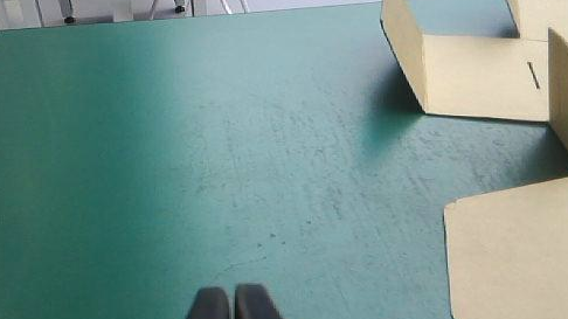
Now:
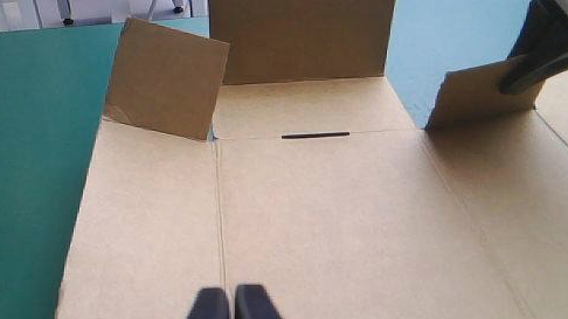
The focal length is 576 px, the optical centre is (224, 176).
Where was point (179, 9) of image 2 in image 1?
[181, 9]
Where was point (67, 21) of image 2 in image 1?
[68, 20]
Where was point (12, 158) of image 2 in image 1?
[14, 156]
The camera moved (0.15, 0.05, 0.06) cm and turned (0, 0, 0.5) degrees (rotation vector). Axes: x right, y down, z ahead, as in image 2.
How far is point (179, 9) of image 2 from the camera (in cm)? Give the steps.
In image 1: (181, 9)
Lens distortion: small
Without the rotation = (181, 9) rotated by (0, 0, -0.5) degrees = (180, 9)
Shift in x = 180 - 179 = 1 px, too small to triangulate
Estimated depth: about 281.9 cm
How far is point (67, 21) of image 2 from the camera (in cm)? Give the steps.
In image 1: (68, 20)
Lens distortion: small
Without the rotation = (68, 20) rotated by (0, 0, -0.5) degrees = (67, 21)
Shift in x = 67 - 67 = 0 px, too small to triangulate
Estimated depth: about 279.2 cm
